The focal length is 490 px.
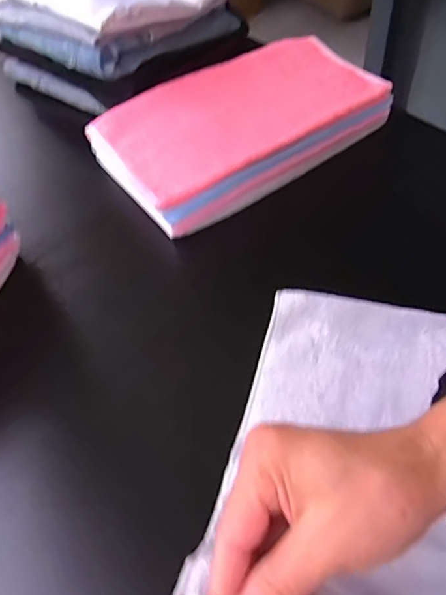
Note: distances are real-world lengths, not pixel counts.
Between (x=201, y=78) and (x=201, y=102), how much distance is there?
0.177 ft

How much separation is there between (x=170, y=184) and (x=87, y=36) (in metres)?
0.227

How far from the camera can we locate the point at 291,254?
76.1 cm

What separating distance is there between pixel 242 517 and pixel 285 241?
1.802 ft

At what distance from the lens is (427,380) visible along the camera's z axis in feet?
1.348

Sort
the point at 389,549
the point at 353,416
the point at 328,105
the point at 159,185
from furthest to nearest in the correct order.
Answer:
the point at 328,105, the point at 159,185, the point at 353,416, the point at 389,549

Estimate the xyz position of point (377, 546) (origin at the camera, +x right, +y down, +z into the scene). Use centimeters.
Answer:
(6.9, 10.9, 22.6)

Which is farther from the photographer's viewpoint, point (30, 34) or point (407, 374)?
point (30, 34)

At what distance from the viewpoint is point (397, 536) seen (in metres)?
0.226

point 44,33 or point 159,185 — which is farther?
point 44,33

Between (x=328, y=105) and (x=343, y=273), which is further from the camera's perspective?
(x=343, y=273)

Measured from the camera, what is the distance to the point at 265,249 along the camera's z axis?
772mm

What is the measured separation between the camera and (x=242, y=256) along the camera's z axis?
793mm

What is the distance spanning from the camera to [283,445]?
247 millimetres

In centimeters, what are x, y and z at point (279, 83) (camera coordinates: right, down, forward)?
(7.2, -27.1, 59.9)

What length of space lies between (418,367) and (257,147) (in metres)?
0.282

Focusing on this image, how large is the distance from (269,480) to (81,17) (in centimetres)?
56.2

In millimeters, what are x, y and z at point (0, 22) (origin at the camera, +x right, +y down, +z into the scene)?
(-318, -394, 682)

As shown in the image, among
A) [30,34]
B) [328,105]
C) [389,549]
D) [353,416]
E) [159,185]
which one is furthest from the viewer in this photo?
[30,34]

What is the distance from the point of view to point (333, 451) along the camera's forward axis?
240 millimetres

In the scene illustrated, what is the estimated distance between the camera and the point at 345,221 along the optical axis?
2.274ft

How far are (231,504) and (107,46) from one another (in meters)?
0.540

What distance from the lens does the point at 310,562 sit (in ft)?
0.763
